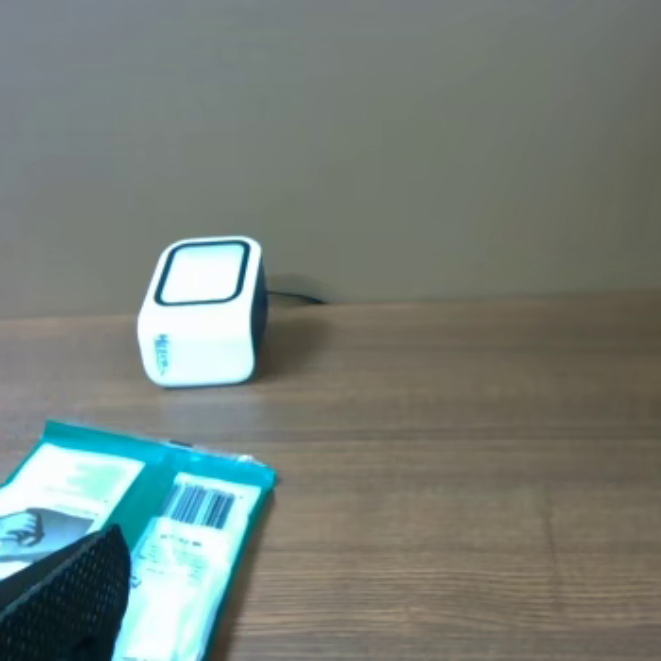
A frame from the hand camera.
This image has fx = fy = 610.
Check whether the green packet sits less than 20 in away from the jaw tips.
yes
